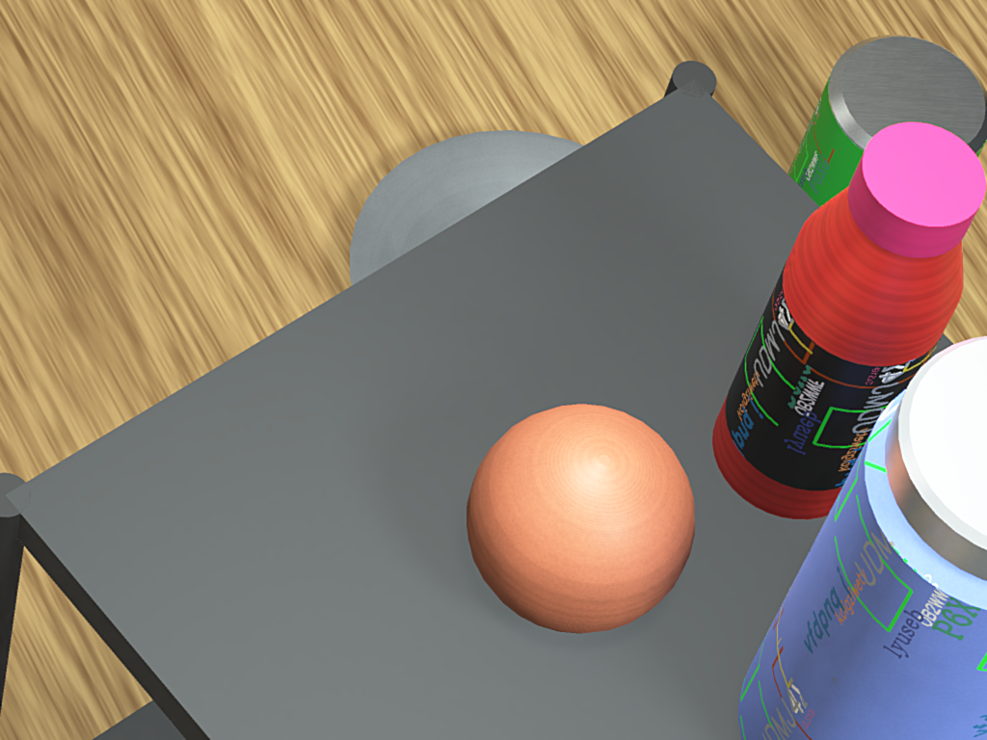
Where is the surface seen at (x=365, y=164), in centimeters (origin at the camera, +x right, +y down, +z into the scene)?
(-5.3, -8.5, 144.7)

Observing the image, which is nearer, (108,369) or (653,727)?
(653,727)

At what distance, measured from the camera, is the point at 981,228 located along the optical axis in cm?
148.8

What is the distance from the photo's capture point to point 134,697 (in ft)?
4.252

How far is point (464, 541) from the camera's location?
2.921ft

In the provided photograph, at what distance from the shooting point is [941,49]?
4.513ft

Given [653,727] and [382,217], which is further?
[382,217]

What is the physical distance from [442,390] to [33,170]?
537 millimetres

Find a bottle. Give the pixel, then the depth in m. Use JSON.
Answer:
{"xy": [849, 321], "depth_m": 0.839}

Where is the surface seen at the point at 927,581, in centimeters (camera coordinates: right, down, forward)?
(9.5, 4.6, 76.1)

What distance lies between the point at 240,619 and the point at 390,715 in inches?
1.76

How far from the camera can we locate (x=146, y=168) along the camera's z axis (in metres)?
1.426

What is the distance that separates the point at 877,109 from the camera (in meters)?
1.353

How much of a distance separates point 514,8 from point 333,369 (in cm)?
61.7

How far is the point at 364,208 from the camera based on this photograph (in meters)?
1.412

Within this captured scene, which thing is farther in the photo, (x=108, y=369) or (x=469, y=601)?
(x=108, y=369)

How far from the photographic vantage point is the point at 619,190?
960mm

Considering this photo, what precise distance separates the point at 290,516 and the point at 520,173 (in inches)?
22.62
